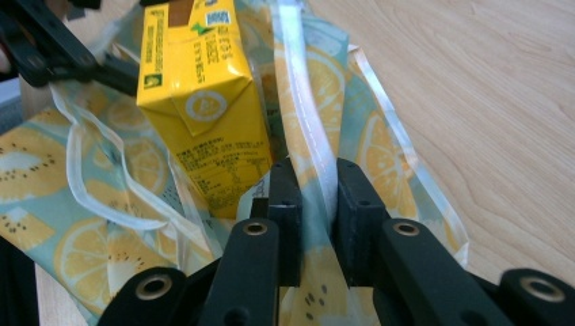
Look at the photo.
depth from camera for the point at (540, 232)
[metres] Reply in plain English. The point at (540, 232) has a depth from the camera of 0.164 metres.
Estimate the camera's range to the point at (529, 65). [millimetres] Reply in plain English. Seen from the camera, the point at (529, 65) lies at a depth of 237 millimetres.
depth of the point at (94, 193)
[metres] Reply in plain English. The distance from the camera to the point at (94, 193) is 0.157 metres.
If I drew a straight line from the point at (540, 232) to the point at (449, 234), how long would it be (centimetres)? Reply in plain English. The real-world distance between the point at (540, 232) and the point at (449, 234) is approximately 5.1 centimetres.
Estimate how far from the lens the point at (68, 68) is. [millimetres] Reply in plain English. Looking through the camera, the point at (68, 68) is about 161 millimetres away.
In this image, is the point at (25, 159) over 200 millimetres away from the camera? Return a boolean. false
